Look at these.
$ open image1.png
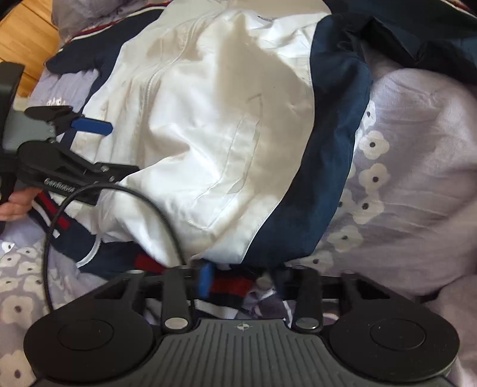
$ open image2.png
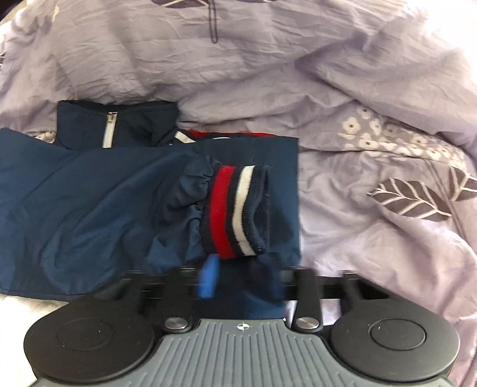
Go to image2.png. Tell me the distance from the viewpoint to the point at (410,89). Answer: 18.9 centimeters
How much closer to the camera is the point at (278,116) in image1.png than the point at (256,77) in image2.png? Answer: 6.5 centimeters
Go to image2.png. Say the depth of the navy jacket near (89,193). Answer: 20.2 centimeters
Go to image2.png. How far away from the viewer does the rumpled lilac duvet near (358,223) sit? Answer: 22.3 centimeters
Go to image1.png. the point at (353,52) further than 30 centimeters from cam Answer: no
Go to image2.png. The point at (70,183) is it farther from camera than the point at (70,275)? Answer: yes
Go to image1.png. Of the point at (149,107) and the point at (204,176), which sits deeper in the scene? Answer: the point at (149,107)
